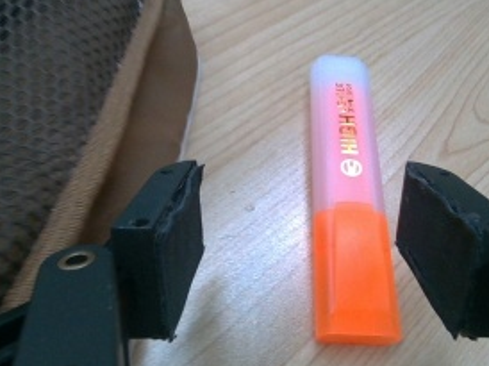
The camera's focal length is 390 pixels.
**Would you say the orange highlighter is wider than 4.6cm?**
No

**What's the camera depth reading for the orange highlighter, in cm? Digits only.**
10.9

